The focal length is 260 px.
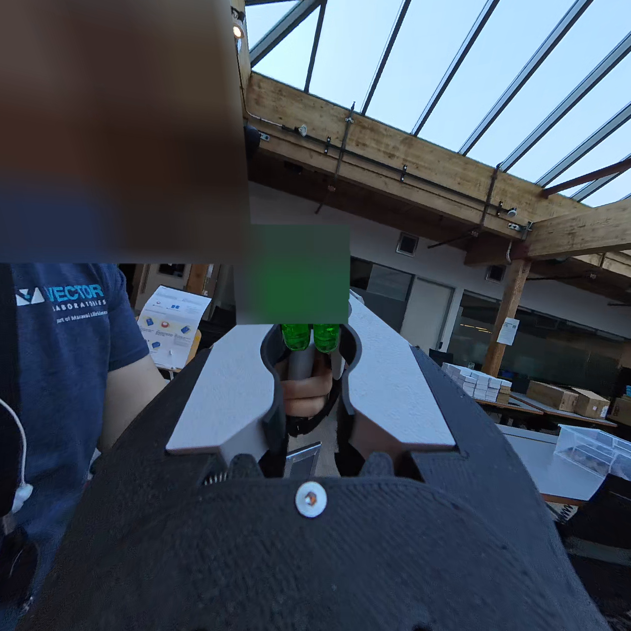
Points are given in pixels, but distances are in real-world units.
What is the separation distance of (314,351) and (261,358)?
15.2cm

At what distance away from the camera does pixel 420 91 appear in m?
3.549

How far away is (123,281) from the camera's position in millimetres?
359

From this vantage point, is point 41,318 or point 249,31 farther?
point 249,31

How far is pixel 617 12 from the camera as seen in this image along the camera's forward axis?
2726 millimetres

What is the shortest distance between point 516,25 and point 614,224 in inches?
99.17

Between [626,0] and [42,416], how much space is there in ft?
17.244

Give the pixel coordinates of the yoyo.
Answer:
(311, 336)

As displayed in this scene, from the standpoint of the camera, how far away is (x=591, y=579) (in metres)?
1.143

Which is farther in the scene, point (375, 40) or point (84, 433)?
point (375, 40)

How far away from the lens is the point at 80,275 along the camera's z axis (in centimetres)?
27.2

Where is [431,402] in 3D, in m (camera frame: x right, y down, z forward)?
(0.032, 0.024, 0.074)

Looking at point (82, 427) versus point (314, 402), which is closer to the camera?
point (314, 402)

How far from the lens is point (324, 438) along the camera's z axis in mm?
2754

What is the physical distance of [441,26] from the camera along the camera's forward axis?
2.988m

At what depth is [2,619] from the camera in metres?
0.188

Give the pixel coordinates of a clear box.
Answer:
(594, 447)

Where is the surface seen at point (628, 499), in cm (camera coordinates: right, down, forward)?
(118.9, 69.7, 100.5)

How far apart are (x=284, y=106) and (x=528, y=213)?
4.083 m
